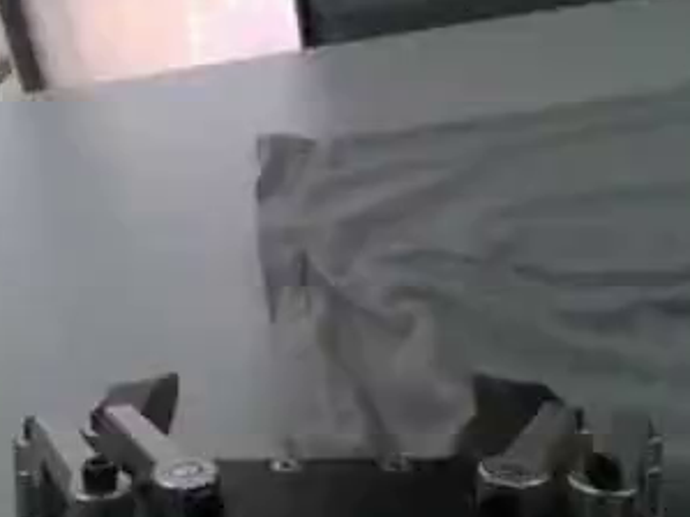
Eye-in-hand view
### please estimate depth for the point at 75,51
A rough figure will do.
From where the picture was taken, the point at 75,51 is about 180 cm away.

### How far from the camera would you say the shirt at 649,264 is? A rough figure will do.
Along the camera's viewing axis, the shirt at 649,264 is 33 cm out.

### Find the depth of the point at 672,123. A rough figure will do.
Looking through the camera, the point at 672,123 is about 45 cm away.

### what depth is the point at 273,421 at
A rough figure will do.
Relative to the camera, the point at 273,421 sits at a depth of 28 cm.

### From the camera's viewpoint, is the point at 601,178 closer in than the point at 31,61? Answer yes or no.
Yes.

